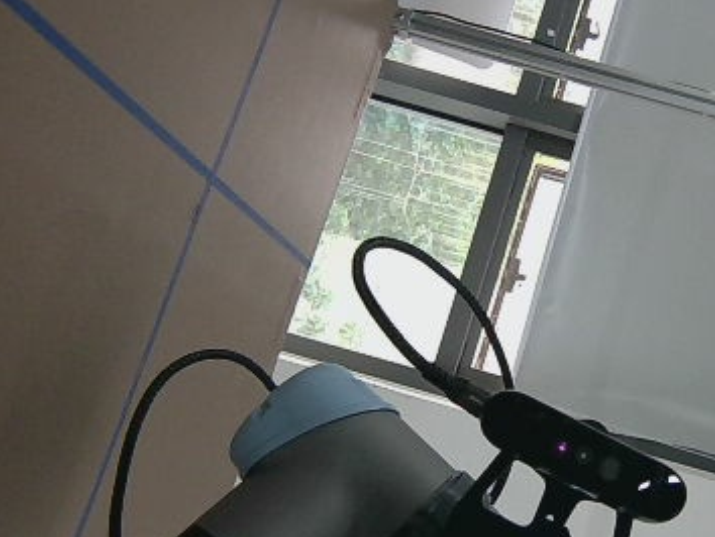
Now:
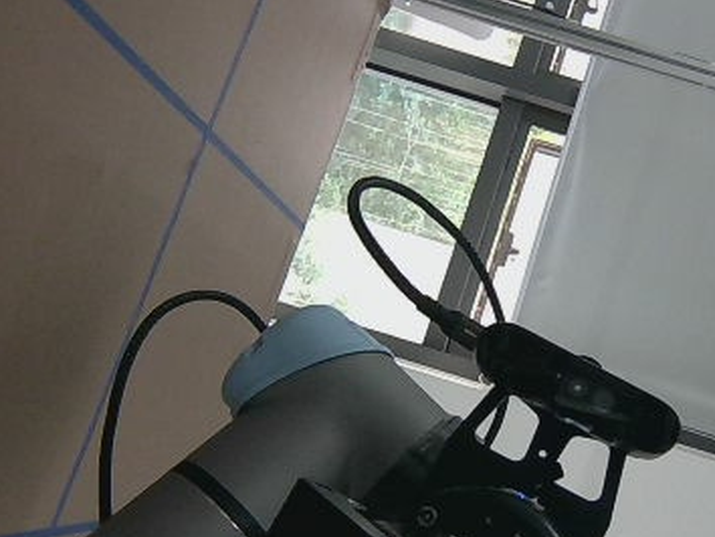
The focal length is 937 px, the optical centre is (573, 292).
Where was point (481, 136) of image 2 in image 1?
[486, 163]
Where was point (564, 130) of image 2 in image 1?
[568, 157]
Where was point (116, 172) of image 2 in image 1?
[121, 222]
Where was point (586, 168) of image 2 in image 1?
[590, 196]
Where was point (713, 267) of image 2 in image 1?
out of view
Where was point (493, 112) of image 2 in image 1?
[497, 139]
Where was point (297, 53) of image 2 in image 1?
[300, 95]
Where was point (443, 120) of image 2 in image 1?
[447, 148]
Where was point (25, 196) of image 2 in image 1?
[31, 251]
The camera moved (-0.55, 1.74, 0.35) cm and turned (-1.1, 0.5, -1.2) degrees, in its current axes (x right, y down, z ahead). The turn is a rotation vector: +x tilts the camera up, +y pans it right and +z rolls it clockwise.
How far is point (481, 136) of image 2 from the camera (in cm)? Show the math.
Match in image 1: (486, 163)
Lens distortion: small
Corrected for the turn = (486, 163) rotated by (1.1, -0.5, 1.2) degrees = (480, 143)
Disparity in y = 143 - 136 = 7 px, too small to triangulate
Depth by eye ~ 284.1 cm
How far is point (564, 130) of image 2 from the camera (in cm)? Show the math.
Match in image 1: (568, 157)
Lens distortion: small
Corrected for the turn = (568, 157) rotated by (1.1, -0.5, 1.2) degrees = (563, 138)
Disparity in y = 138 - 130 = 8 px, too small to triangulate
Depth by eye ~ 280.9 cm
